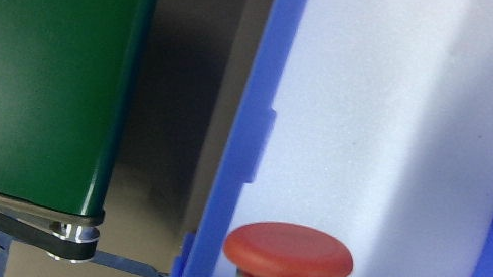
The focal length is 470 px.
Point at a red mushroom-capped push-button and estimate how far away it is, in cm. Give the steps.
Position in the image: (288, 255)
Endpoints: (224, 247), (351, 270)
Apparent size = sqrt((351 - 224)**2 + (270 - 247)**2) = 129 px
Real size ~ 4.2 cm
Distance = focal length * real size / apparent size = 470 * 4.2 / 129 = 15.3 cm
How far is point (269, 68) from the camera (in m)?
0.177
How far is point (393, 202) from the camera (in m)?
0.304
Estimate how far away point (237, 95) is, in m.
0.311
